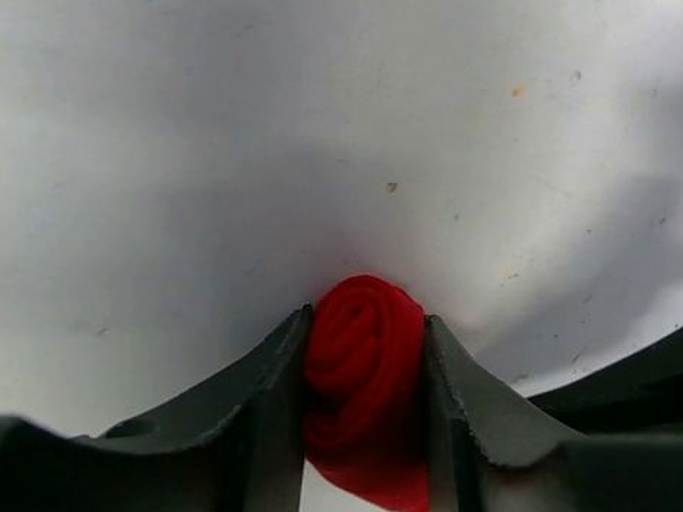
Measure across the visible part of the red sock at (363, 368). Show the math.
True span ≈ 5.5 cm
Edge pixels: (361, 277), (367, 499)
Span in the image = √((367 − 361)² + (499 − 277)²) = 222 px
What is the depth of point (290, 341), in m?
0.119
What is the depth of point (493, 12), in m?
0.140
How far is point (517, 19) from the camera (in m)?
0.144
